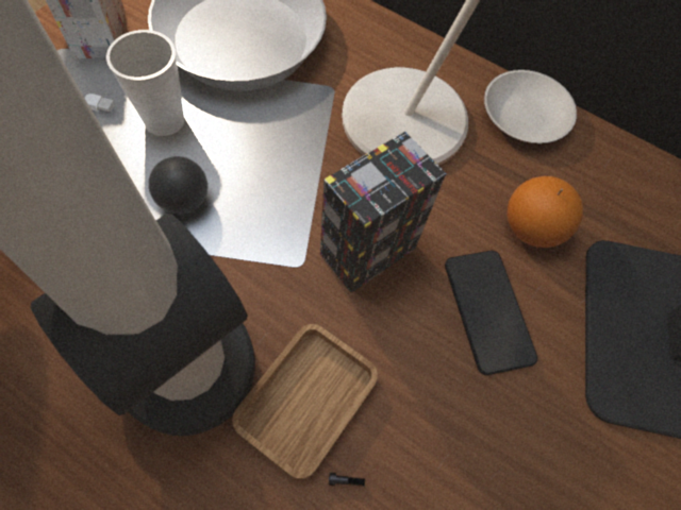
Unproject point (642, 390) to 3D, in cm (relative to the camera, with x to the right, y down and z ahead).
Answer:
(32.4, 14.6, 58.5)

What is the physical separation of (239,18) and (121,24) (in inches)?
6.56

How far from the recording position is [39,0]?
1.76 metres

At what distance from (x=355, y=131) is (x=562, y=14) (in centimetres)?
42.4

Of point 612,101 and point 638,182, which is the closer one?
point 638,182

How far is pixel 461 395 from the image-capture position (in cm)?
58.2

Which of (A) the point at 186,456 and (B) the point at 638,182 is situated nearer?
(A) the point at 186,456

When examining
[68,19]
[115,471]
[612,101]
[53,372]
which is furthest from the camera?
[612,101]

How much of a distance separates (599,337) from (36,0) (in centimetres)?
193.8

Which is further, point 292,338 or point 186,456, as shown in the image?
point 292,338

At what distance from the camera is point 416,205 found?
20.80 inches

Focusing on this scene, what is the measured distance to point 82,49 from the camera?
0.74m

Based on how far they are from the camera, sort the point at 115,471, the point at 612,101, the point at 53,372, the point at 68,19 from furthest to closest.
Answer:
the point at 612,101
the point at 68,19
the point at 53,372
the point at 115,471

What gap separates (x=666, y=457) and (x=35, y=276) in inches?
23.84

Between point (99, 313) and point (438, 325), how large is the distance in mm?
382

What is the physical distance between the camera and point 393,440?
1.830 feet

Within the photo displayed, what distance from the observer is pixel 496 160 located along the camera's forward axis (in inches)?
28.29

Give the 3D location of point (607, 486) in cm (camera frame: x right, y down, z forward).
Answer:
(26.9, 23.4, 55.0)

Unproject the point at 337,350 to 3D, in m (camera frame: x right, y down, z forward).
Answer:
(-0.003, 0.103, 0.591)

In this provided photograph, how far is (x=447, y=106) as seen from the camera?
73.0 centimetres

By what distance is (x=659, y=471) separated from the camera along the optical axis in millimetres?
560

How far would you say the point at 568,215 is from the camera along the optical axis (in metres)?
0.60

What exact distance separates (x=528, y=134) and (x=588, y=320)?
26.6cm
